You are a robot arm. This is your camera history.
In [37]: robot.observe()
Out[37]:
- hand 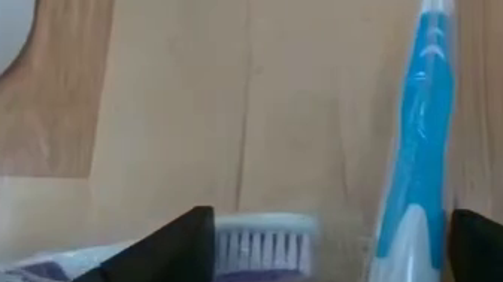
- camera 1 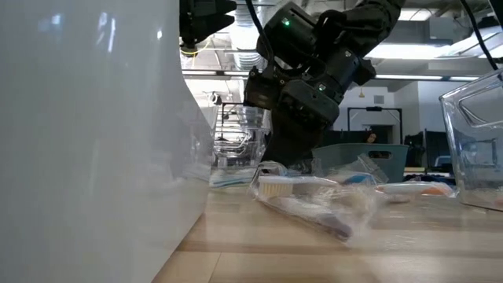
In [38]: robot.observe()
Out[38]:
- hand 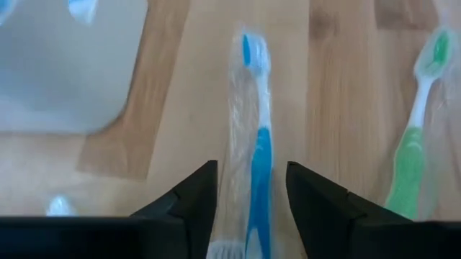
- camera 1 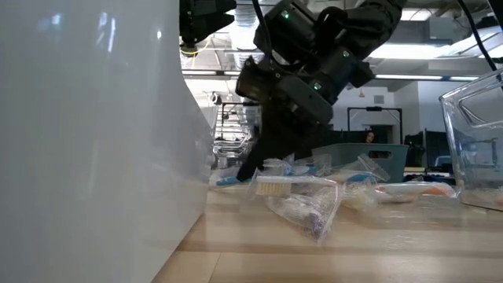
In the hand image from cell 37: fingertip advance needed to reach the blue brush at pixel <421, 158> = 1 cm
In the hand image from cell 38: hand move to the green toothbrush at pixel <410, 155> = Right: 8 cm, up: 0 cm, forward: 1 cm
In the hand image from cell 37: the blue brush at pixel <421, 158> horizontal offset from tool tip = Right: 2 cm
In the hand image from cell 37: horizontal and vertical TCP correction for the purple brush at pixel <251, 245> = Left: 2 cm, down: 1 cm
